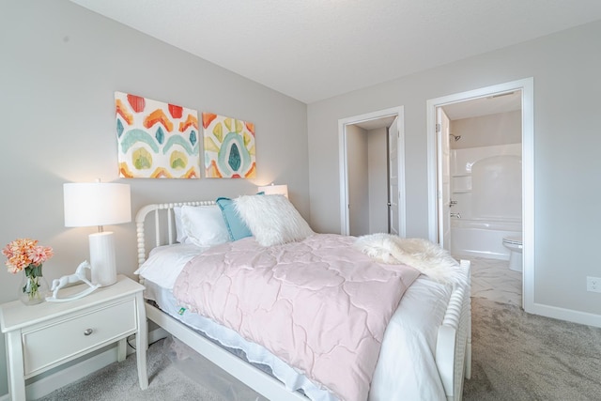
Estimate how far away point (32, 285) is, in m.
1.293
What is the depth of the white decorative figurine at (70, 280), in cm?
138.6
